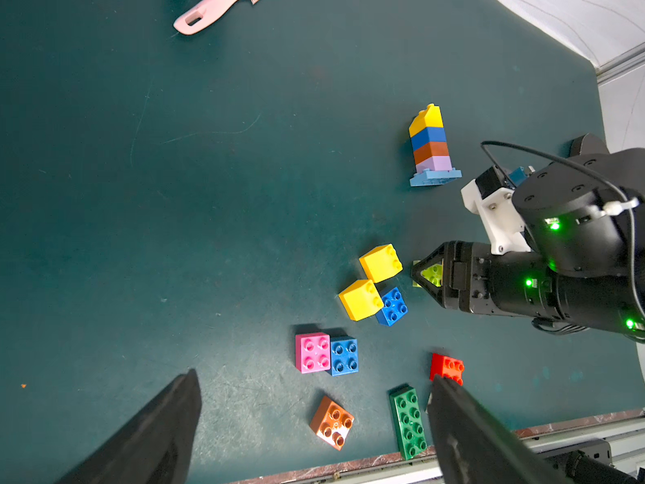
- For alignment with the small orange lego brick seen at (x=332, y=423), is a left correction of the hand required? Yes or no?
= no
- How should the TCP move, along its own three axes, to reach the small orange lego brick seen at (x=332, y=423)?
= right 16 millimetres; down 184 millimetres; forward 102 millimetres
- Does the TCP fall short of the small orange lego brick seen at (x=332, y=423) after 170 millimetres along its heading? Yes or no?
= no
